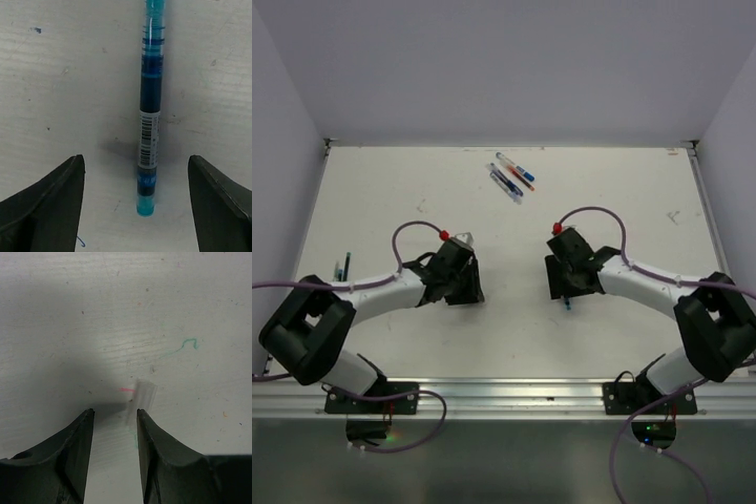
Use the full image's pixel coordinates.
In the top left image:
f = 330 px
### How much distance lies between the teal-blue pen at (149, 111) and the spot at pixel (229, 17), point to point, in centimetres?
5.3

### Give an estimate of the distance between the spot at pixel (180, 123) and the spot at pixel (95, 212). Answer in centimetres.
7.0

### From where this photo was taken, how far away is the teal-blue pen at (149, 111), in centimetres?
14.8

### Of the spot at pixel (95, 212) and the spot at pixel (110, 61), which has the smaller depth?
spot at pixel (110, 61)

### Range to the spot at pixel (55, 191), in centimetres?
10.0

